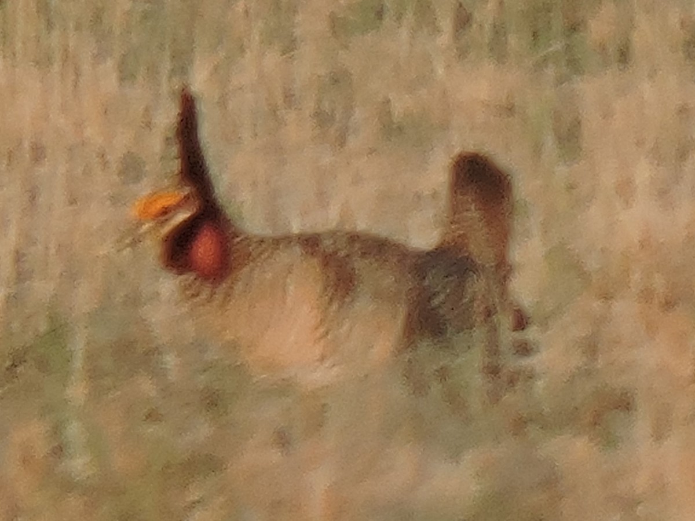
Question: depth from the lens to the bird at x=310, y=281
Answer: 1.288 m

